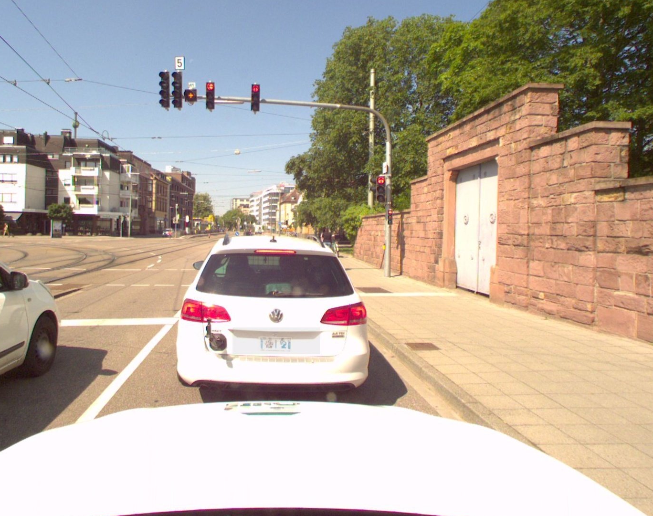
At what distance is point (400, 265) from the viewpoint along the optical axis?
627 inches

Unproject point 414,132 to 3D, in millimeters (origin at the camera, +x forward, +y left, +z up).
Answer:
(20961, -3709, 5498)

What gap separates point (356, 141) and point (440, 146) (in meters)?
13.7

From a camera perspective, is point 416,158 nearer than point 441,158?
No

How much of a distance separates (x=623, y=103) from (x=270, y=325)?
13.4m

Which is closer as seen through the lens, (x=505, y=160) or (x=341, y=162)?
(x=505, y=160)

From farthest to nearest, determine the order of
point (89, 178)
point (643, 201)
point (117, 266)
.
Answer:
point (89, 178) → point (117, 266) → point (643, 201)

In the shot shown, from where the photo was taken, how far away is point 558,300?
7.83 metres

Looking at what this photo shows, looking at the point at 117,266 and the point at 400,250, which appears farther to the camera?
the point at 117,266

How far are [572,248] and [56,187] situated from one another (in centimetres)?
7370

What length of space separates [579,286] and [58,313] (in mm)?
6980

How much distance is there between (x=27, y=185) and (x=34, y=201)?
10.1 ft

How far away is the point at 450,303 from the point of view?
30.5 ft

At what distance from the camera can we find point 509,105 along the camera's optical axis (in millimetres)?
8969

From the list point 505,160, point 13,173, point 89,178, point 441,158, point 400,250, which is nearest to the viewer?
point 505,160

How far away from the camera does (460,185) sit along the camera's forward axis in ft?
38.9

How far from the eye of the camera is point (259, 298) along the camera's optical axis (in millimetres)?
3696

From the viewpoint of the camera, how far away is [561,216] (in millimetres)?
7709

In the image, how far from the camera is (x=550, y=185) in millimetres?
7919

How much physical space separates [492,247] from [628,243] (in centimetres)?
390

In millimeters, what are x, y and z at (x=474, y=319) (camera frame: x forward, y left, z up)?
(7700, -2202, -905)

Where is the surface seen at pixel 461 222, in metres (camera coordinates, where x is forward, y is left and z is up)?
(11.78, -3.15, 0.88)

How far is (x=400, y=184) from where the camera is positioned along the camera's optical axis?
861 inches
